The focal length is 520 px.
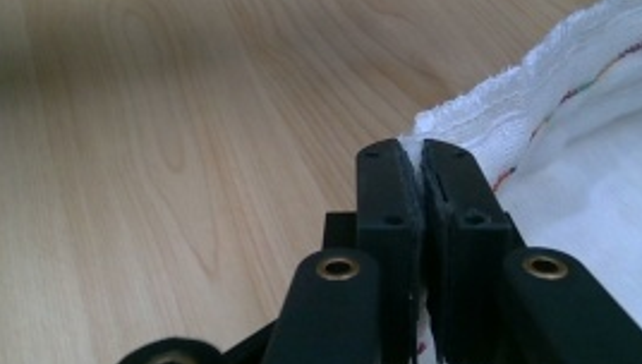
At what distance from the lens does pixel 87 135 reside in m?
0.224

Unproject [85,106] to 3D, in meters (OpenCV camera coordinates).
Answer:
(-0.101, -0.033, 0.233)

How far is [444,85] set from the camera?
0.242 m

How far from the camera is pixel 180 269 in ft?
0.632

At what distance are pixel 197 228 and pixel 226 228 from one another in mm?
11

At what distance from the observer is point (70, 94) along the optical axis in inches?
9.33

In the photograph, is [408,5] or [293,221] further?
[408,5]

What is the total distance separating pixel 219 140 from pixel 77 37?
0.315 feet

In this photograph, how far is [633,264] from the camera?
0.186 metres

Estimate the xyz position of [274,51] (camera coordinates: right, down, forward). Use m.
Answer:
(-0.022, -0.064, 0.253)

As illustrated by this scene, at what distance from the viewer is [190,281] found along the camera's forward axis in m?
0.190

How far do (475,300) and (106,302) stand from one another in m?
0.147

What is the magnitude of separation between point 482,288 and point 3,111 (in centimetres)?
22.6

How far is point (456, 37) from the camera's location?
26.0 cm

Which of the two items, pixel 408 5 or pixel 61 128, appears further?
pixel 408 5

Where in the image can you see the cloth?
(628, 51)

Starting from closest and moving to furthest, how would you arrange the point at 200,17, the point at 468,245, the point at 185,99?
the point at 468,245
the point at 185,99
the point at 200,17

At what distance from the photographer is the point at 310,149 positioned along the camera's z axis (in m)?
0.221
